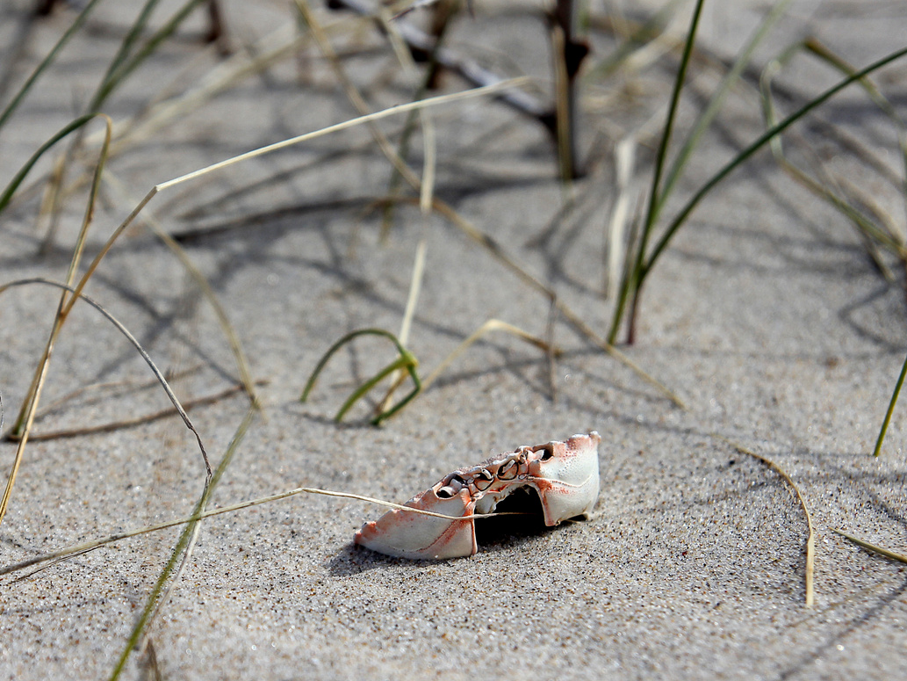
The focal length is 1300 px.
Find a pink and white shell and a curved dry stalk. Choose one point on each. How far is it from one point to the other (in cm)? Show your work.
Pink and white shell: at (480, 497), depth: about 29.0 cm
Curved dry stalk: at (101, 543), depth: about 28.1 cm
Difference in the image plane: about 8.4 cm
Depth difference = 29.0 - 28.1 = 0.9 cm
Straight-line distance = sqrt(difference in the image plane^2 + depth difference^2) = sqrt(8.4^2 + 0.9^2) = 8.4 cm
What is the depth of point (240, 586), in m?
0.29
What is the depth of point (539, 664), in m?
0.26
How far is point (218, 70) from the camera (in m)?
0.47
